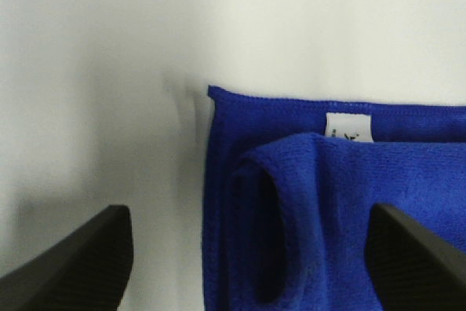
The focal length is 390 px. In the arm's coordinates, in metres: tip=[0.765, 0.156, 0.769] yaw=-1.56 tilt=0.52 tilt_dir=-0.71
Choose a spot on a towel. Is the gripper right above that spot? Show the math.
Towel: pixel (329, 225)
Where the gripper would land: (224, 216)
Offset right in the image ≈ 0.040 m
Offset up in the image ≈ -0.003 m
Image right, in the arm's axes = (cos(yaw), sin(yaw)) = (cos(-1.56), sin(-1.56)) = (0.011, -1.000)
Image up, in the arm's axes = (-sin(yaw), cos(yaw)) = (1.000, 0.011)
Move = offset right × image right + offset up × image up = 0.040 × (0.011, -1.000) + (-0.003) × (1.000, 0.011) = (-0.003, -0.040) m
New position = tip + move = (0.765, 0.156) + (-0.003, -0.040) = (0.762, 0.116) m
Distance to move = √((-0.003)² + (-0.040)²) = 0.040 m
Lined up (within 0.02 m)? 0.040 ≥ 0.02, so no
